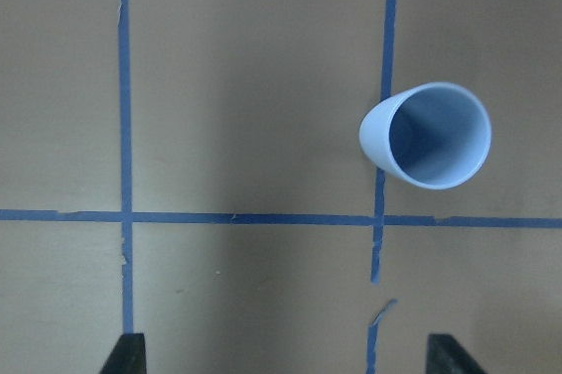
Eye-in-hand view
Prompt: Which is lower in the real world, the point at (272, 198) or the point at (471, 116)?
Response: point at (272, 198)

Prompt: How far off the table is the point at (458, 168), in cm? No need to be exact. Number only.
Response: 7

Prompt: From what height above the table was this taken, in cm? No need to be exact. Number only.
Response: 46

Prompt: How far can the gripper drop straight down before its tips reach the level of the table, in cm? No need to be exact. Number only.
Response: 31

